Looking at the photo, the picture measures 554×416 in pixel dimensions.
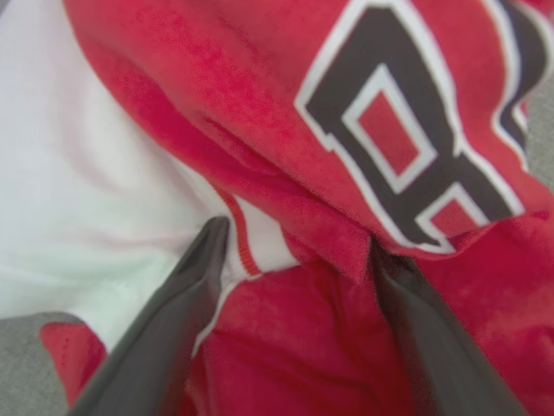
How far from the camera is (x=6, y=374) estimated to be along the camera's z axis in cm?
11.3

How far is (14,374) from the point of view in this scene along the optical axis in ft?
0.370

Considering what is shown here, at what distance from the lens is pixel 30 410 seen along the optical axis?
11.0 cm

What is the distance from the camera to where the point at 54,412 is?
4.30 inches
